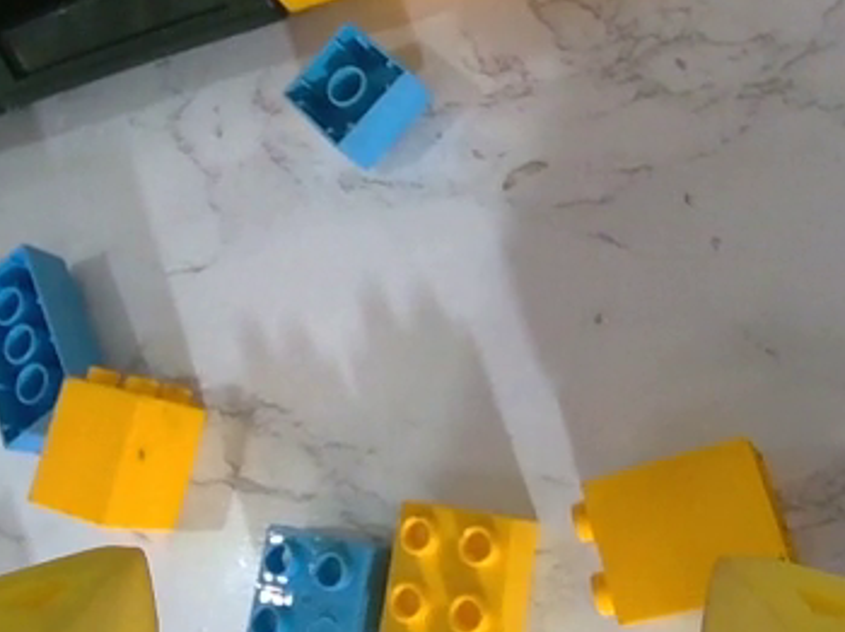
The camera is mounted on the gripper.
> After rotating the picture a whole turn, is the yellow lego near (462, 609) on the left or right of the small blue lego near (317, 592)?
right
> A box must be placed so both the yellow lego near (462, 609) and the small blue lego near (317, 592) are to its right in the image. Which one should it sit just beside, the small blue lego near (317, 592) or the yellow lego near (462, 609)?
the small blue lego
